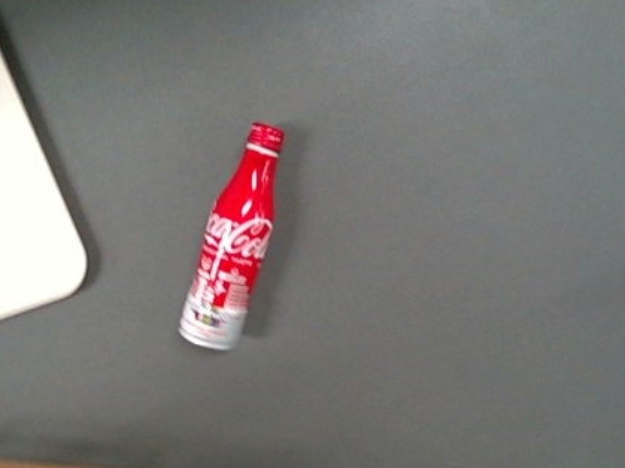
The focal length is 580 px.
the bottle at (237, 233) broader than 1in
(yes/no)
Yes
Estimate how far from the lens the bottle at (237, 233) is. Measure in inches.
About 17.8in
